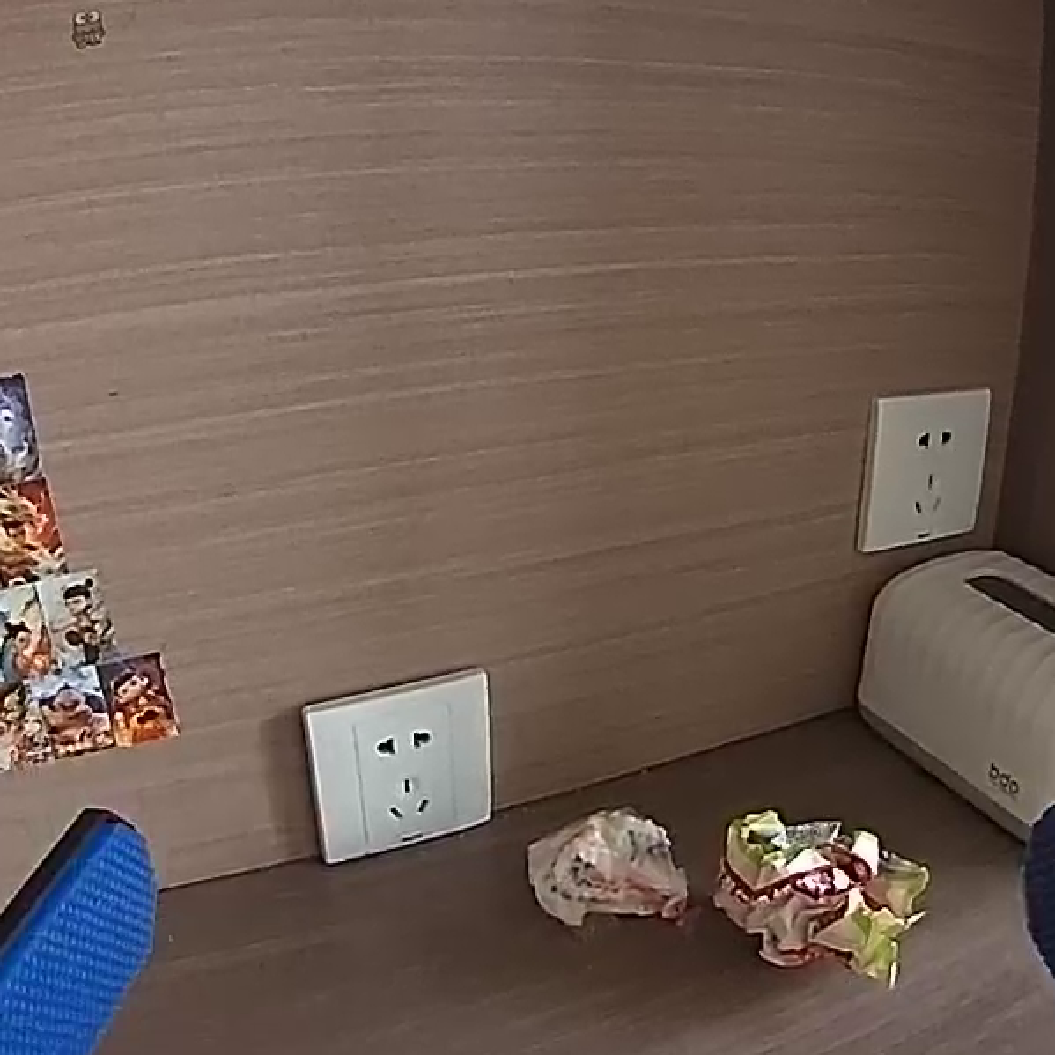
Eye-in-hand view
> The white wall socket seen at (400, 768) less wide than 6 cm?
no
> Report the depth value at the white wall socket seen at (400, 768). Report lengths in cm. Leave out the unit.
47.7
